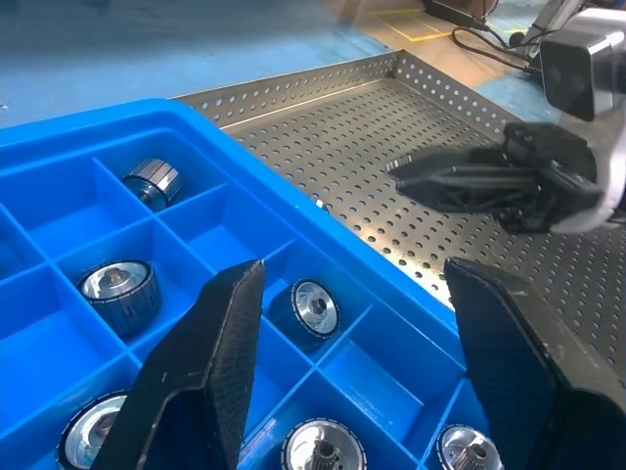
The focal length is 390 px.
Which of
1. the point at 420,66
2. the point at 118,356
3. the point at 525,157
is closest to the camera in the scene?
the point at 118,356

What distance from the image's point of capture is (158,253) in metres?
0.212

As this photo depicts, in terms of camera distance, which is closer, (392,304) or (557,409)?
(557,409)

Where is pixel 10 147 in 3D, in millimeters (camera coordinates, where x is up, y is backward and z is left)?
(46, -187, 149)

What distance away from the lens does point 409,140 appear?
44.3 centimetres

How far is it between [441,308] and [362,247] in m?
0.051

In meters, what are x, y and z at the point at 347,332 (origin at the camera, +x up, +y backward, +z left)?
(-0.045, -0.187, -0.017)

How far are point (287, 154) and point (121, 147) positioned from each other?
0.511ft

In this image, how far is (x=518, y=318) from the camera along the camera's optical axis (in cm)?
7.0

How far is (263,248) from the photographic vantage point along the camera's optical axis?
23.8 centimetres

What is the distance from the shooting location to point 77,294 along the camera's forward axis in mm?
162

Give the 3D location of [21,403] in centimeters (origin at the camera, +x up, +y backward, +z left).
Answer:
(-6.8, -15.8, 12.1)

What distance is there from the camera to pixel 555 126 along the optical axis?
22.4 cm

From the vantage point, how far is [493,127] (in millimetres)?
520

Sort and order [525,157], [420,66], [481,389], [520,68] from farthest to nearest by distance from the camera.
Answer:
[520,68] → [420,66] → [525,157] → [481,389]

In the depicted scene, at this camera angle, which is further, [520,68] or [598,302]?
[520,68]

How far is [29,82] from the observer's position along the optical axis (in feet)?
1.051

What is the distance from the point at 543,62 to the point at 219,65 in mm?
344

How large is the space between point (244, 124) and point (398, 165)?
0.658ft

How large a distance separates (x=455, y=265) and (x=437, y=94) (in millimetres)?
519

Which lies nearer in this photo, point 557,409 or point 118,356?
point 557,409

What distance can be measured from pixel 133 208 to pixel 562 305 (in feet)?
1.071

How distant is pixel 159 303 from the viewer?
0.194 meters
